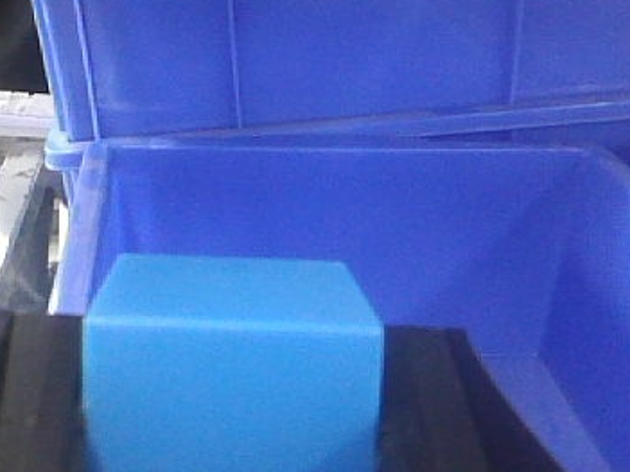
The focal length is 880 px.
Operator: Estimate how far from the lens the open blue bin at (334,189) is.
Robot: 61.4 cm
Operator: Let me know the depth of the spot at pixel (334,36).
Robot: 59.8 cm
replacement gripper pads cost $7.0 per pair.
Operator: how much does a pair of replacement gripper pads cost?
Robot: a pair costs $7.0.
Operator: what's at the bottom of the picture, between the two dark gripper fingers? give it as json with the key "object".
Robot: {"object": "light blue block"}
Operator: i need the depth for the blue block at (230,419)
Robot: 10.5 cm
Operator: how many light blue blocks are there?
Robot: there's one light blue block.
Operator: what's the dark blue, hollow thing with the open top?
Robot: a plastic bin
